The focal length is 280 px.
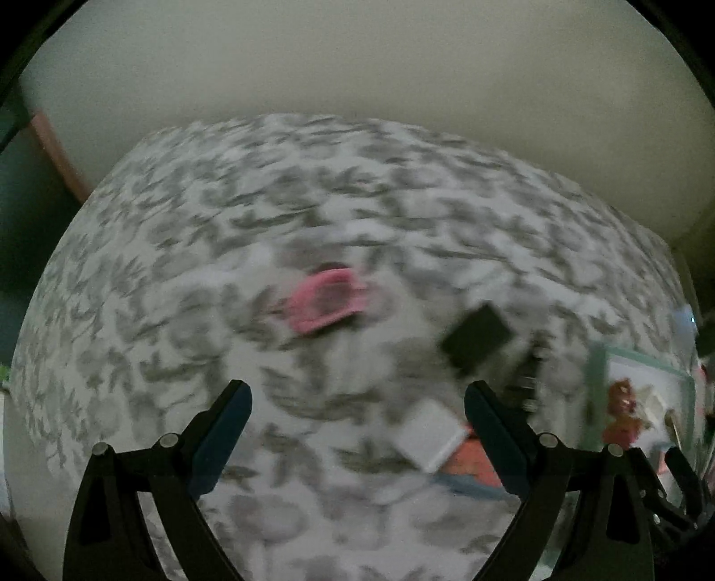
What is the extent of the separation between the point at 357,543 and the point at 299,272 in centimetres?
24.2

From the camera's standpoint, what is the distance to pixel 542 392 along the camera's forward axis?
7.91 inches

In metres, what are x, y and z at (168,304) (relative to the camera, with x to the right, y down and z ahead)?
(-0.195, -0.003, 0.237)

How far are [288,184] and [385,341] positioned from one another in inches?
8.76

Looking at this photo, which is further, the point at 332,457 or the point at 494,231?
the point at 494,231

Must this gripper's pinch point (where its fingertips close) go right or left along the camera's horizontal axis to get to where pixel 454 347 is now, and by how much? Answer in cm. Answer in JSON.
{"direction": "right", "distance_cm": 7.4}

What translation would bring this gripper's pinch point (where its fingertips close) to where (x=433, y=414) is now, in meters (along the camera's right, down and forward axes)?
(0.053, 0.040, 0.045)

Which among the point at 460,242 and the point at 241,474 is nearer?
the point at 241,474

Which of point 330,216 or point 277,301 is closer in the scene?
point 277,301

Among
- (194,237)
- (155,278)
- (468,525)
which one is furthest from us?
(194,237)

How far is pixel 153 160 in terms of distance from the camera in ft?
1.209

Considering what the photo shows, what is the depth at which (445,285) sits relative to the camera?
245mm

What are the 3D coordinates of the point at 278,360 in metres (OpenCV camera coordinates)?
(-0.065, 0.044, 0.218)

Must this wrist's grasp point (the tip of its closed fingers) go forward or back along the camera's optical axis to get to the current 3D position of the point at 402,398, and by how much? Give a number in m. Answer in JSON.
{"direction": "forward", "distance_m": 0.075}

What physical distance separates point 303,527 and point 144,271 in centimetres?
31.9

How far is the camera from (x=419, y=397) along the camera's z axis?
20.5 cm

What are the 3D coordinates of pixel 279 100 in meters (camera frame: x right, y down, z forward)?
(-0.141, -0.379, 0.386)

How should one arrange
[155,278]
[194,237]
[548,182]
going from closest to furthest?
[155,278] → [194,237] → [548,182]

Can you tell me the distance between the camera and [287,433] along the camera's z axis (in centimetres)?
19.3

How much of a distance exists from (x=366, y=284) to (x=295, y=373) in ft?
0.327

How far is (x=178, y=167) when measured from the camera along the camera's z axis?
0.346 metres

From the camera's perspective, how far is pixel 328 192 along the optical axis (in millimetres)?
298

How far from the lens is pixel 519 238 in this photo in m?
0.268

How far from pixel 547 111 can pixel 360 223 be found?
385mm

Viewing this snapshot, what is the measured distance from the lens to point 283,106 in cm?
39.5

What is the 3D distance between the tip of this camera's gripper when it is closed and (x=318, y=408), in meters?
0.089

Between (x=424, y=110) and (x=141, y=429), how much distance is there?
0.570 m
